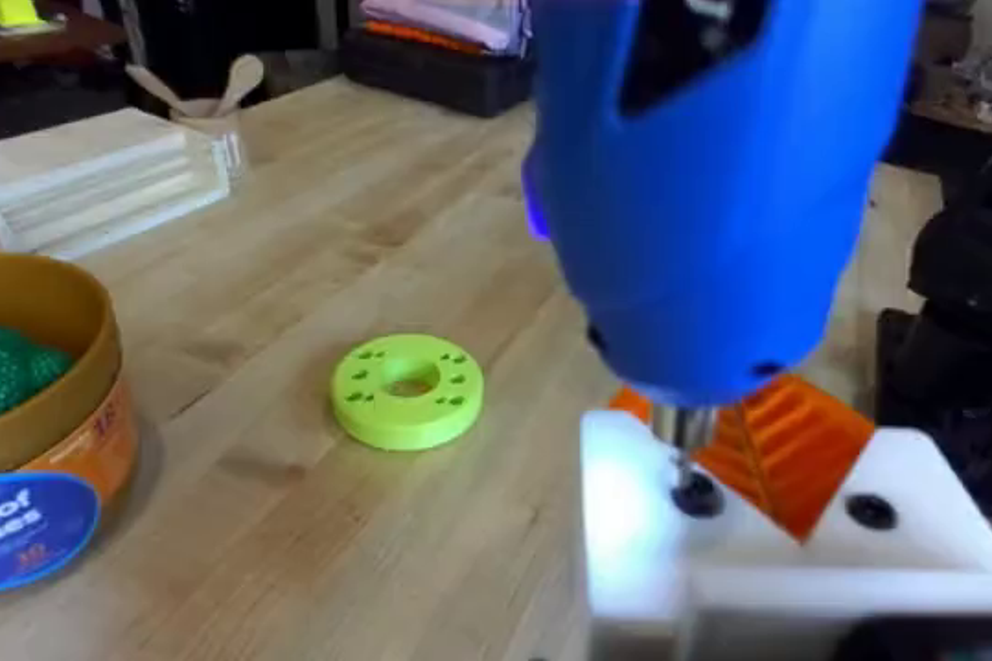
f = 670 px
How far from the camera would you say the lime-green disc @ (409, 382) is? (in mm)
418 mm
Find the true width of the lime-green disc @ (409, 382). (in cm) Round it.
9 cm
